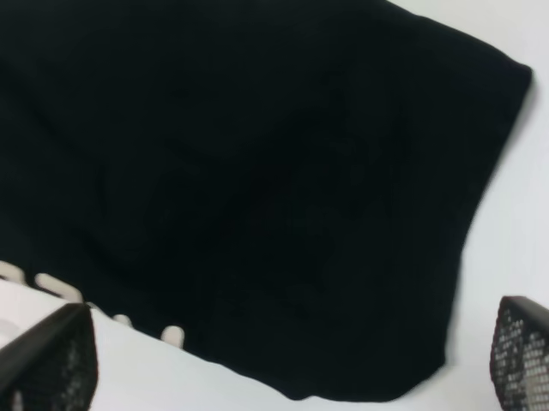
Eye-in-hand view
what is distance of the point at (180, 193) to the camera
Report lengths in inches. 13.9 in
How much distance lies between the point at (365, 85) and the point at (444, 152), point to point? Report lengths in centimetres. 7.0 cm
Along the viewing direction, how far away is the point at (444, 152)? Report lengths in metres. 0.351 m
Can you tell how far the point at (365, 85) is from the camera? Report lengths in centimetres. 33.9 cm
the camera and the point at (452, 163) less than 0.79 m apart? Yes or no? Yes
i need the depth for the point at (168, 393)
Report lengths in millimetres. 371 mm
